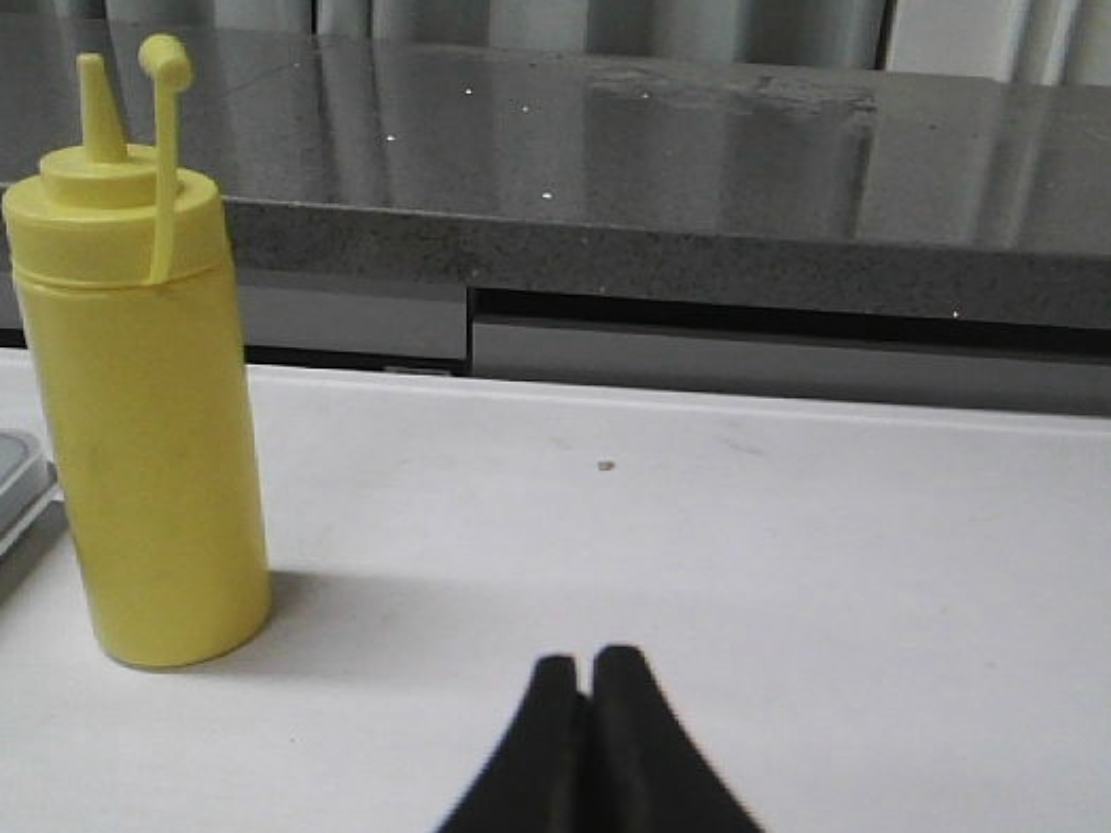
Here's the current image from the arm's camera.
**Question:** How long is the bottle at its longest point, in inches? Just the number.
**Answer:** 7.8

